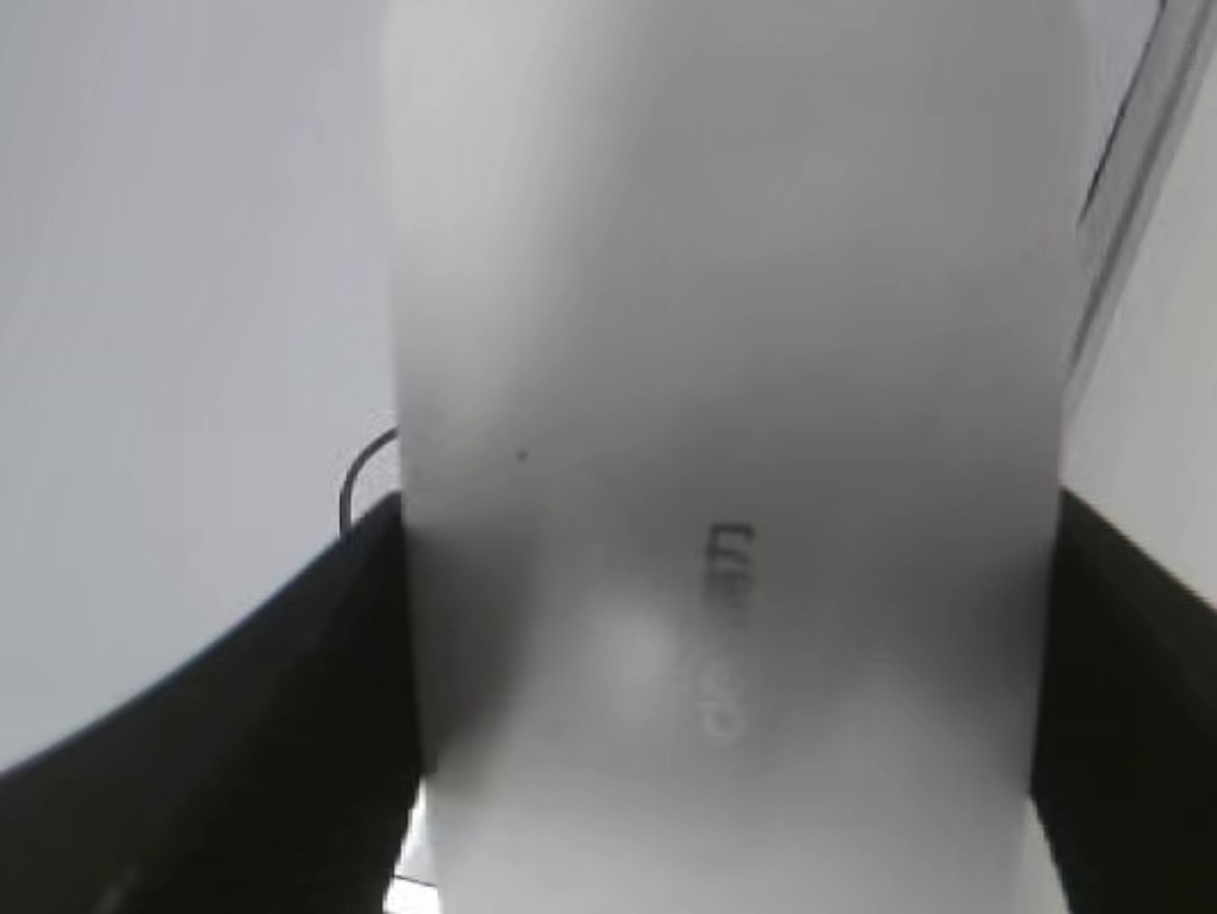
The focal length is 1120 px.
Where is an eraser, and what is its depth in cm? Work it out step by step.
Position in the image: (732, 418)
Endpoints: (399, 400), (1058, 400)
Span in pixels = 1058 − 399 = 659 px
Actual span ≈ 5.8 cm
Depth = focal length × actual span ÷ span in pixels = 1120 × 5.8 ÷ 659 = 9.9 cm
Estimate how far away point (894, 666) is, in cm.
10.4
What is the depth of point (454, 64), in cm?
9.4
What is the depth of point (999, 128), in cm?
9.3
